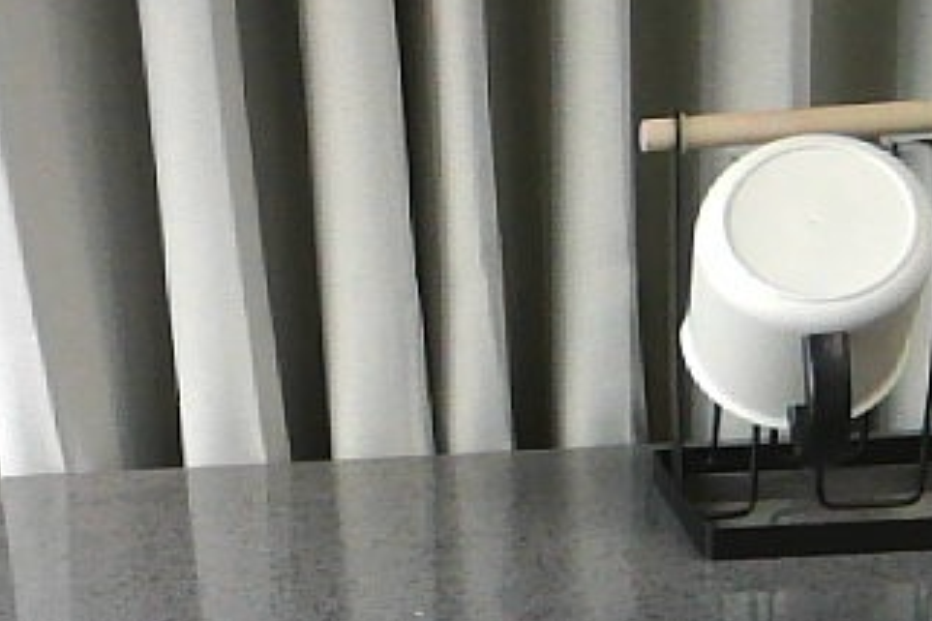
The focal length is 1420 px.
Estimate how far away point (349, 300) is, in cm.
78.5
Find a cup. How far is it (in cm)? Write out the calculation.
Location: (817, 230)
Edges: (764, 425), (843, 137)
Size in the image = √((843 − 764)² + (425 − 137)²) = 299 px
True size ≈ 11.9 cm
Distance = focal length × true size / size in the image = 1420 × 11.9 / 299 = 56.5 cm
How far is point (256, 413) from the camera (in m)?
0.801
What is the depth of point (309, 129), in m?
0.773
